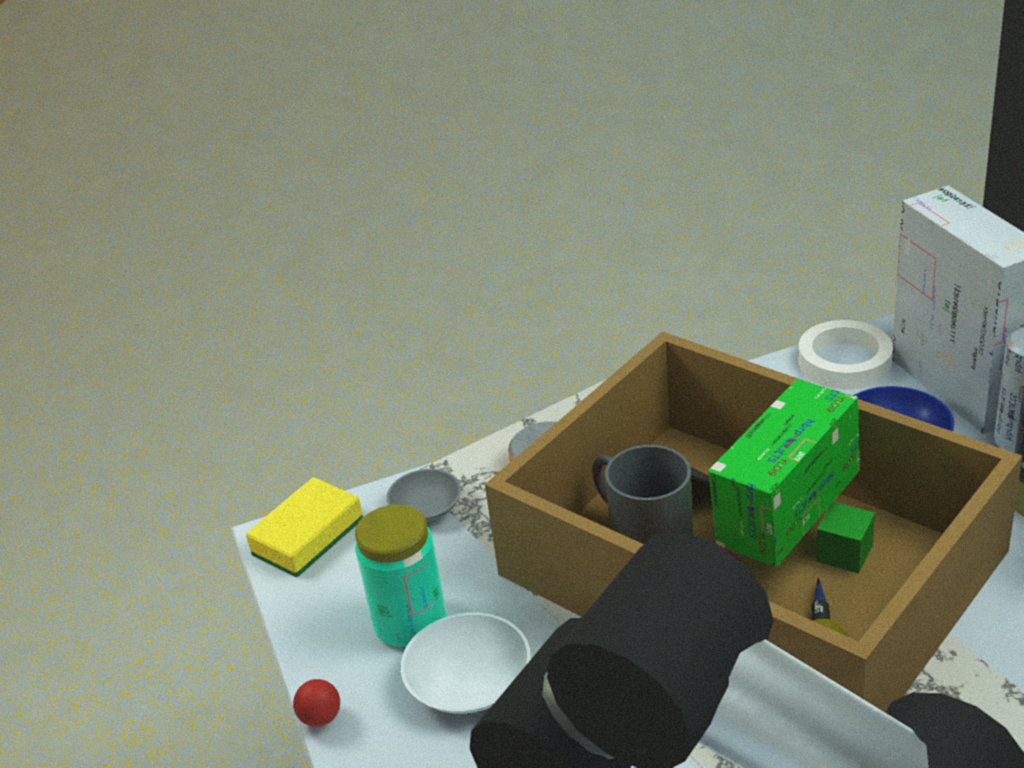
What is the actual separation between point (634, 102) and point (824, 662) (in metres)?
2.755

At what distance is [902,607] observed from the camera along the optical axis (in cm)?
115.0

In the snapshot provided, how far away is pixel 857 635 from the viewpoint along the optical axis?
1285 millimetres

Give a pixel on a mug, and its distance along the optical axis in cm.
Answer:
(646, 481), 141.8 cm

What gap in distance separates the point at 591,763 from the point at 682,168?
257.4cm

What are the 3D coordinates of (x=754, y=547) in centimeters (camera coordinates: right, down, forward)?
(22.4, 15.1, 128.5)

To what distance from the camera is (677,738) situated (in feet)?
2.837

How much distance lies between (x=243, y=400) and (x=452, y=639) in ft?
5.132

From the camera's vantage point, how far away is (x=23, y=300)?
10.536 ft

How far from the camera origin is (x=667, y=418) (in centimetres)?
155.1

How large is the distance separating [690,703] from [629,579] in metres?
0.095

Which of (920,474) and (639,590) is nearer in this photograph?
(639,590)

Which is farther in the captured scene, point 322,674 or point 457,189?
point 457,189

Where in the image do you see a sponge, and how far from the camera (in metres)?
[304,527], 1.446 metres

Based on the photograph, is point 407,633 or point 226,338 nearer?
point 407,633

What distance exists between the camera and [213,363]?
2917 millimetres

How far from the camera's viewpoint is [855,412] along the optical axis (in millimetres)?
1325

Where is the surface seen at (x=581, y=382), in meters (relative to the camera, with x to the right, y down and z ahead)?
(0.136, -0.003, 2.727)

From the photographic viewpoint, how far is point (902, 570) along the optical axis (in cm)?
134.5
